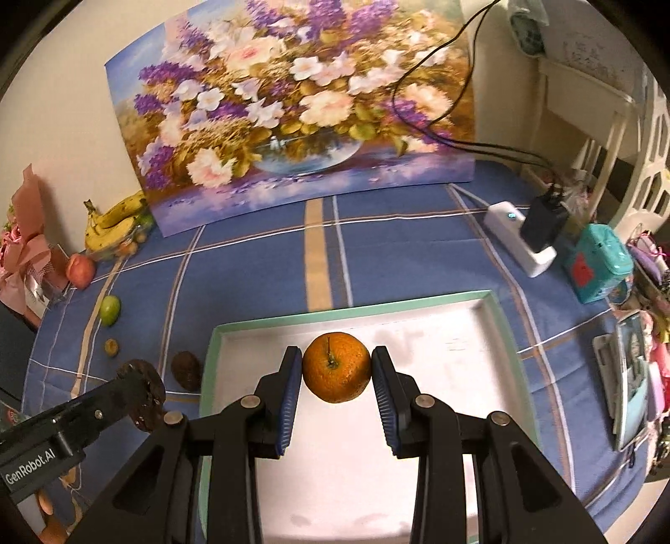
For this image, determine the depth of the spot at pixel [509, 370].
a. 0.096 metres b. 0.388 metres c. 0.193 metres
c
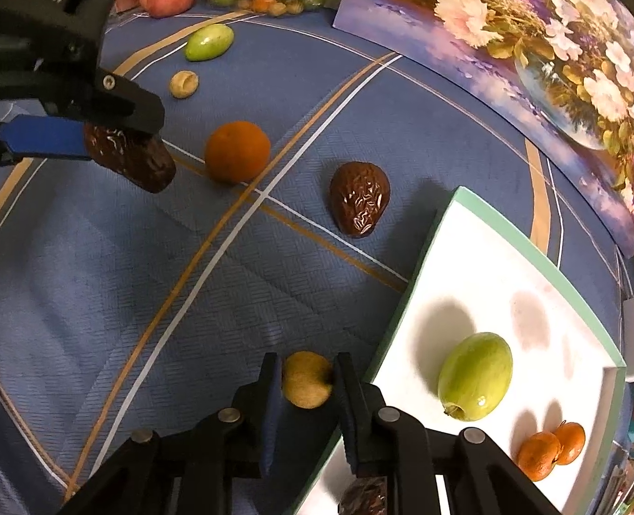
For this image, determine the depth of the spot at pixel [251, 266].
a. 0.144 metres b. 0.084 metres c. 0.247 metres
a
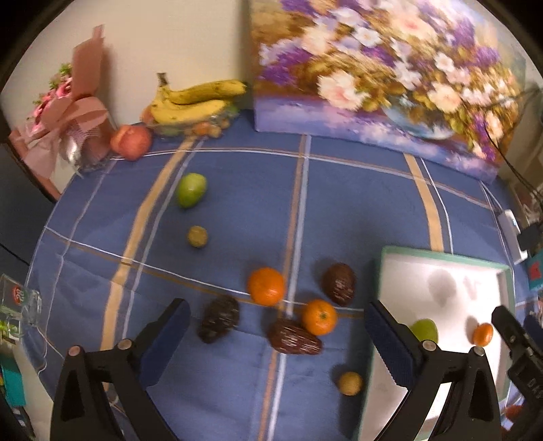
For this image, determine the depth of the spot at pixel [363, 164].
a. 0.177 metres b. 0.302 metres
b
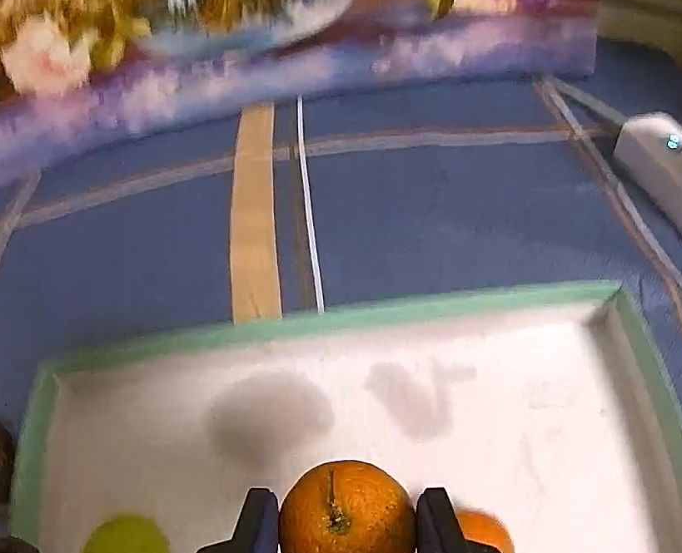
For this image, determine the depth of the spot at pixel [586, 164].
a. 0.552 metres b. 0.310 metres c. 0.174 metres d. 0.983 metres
b
